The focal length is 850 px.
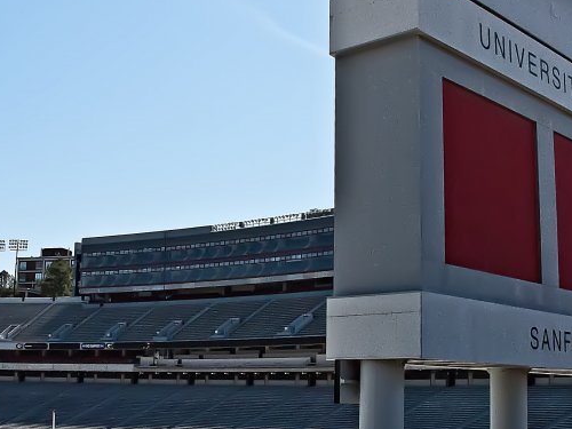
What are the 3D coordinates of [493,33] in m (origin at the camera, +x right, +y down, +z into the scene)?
(3.14, -2.74, 13.20)

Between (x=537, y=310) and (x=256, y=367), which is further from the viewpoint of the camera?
(x=256, y=367)

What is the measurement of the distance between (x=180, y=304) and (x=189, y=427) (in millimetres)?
19148

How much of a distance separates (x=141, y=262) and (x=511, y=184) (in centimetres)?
4569

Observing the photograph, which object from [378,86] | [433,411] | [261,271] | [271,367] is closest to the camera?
[378,86]

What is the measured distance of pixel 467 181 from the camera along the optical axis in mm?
12366

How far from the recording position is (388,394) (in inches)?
447

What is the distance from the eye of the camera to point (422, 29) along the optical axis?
11701 millimetres

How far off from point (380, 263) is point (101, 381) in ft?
124

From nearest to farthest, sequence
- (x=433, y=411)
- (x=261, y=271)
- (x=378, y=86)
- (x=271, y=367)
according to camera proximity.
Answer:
(x=378, y=86) → (x=433, y=411) → (x=271, y=367) → (x=261, y=271)

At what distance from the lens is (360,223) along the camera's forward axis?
11719 mm

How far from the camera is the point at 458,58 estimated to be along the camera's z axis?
1249 centimetres

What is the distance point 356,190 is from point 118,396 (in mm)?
32646

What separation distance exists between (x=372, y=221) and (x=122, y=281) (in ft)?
154

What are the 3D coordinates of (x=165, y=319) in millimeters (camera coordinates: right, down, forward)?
(-7088, 6176, 49673)

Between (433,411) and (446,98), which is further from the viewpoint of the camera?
(433,411)

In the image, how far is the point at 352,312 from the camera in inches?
452

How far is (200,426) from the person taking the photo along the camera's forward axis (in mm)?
33024

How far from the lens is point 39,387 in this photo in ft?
154

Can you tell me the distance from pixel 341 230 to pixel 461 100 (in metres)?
2.63

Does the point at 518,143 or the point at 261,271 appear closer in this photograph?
the point at 518,143

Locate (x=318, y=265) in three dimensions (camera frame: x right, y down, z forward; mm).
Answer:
(1865, 2980, 49334)

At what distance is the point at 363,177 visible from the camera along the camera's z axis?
38.7ft
